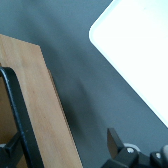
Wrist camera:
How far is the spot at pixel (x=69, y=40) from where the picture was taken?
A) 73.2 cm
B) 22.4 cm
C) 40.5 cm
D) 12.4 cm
C
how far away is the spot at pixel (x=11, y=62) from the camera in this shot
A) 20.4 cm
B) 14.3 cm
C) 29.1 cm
A
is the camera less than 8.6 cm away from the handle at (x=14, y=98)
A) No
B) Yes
A
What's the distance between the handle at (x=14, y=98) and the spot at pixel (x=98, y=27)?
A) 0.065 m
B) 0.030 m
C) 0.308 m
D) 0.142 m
C
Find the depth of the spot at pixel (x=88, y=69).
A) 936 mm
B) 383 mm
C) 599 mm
B
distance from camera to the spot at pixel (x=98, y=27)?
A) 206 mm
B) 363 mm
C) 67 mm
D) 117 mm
B
